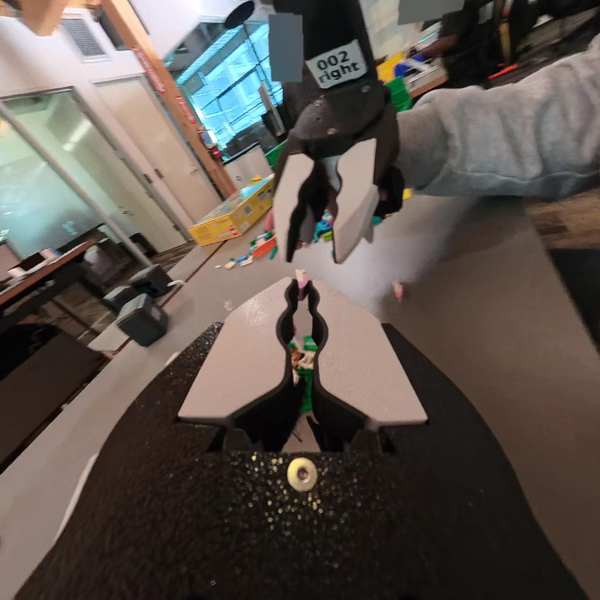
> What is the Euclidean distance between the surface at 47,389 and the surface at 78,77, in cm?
498.4 centimetres
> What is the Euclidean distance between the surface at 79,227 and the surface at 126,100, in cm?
222.0 centimetres
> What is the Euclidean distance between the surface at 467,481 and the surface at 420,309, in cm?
18.7 centimetres
